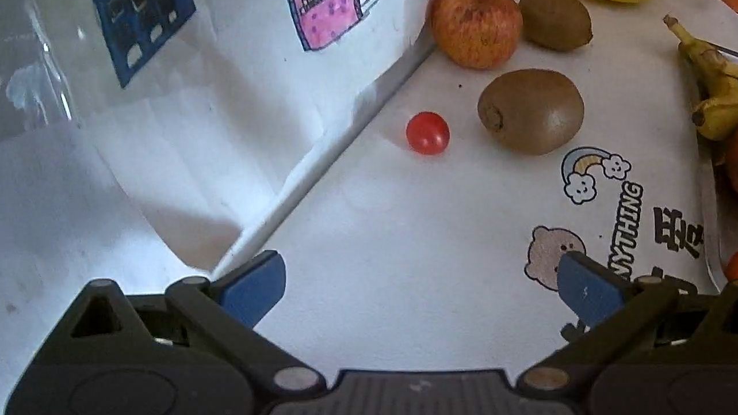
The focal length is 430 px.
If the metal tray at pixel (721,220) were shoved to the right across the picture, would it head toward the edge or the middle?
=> the edge
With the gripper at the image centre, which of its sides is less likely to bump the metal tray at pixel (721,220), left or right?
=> left
